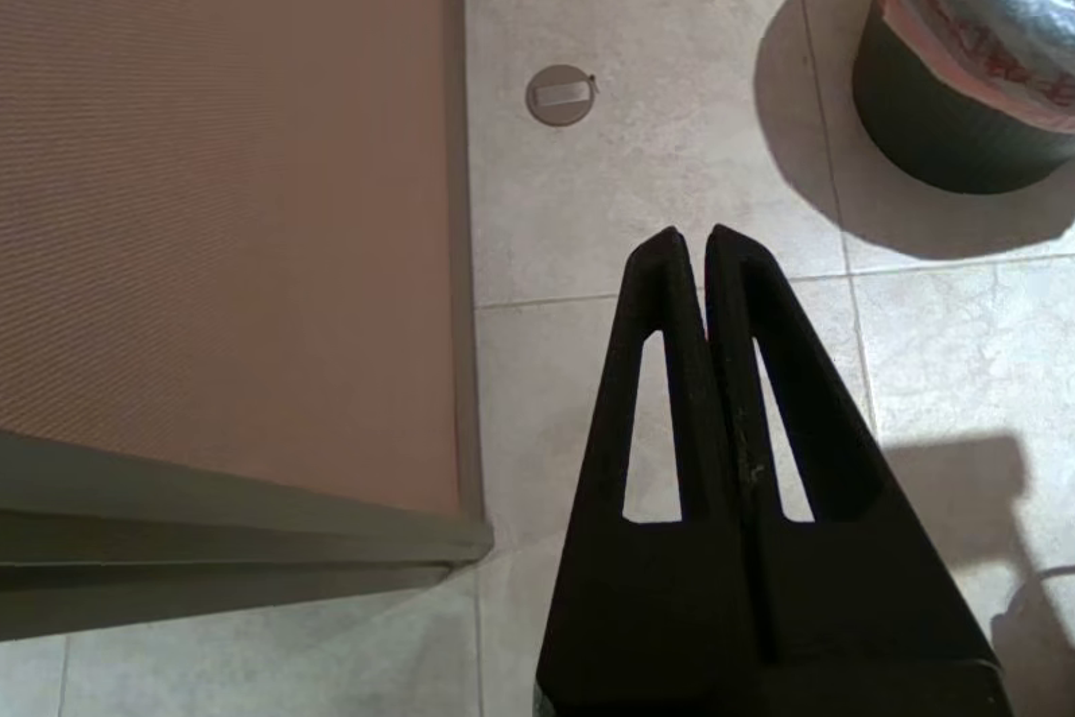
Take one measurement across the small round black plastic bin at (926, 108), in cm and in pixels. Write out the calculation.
True span ≈ 17.3 cm
Edge pixels: (854, 66), (1042, 178)
Span in pixels = sqrt((1042 - 854)^2 + (178 - 66)^2) = 219 px
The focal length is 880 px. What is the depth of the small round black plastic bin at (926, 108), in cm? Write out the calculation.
Depth = focal length * true span / span in pixels = 880 * 17.3 / 219 = 69.5 cm
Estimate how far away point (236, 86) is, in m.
0.30
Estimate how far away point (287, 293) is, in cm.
32.6
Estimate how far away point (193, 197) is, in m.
0.26
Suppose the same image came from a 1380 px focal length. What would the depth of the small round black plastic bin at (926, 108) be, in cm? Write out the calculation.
Depth = focal length * true span / span in pixels = 1380 * 17.3 / 219 = 109.0 cm
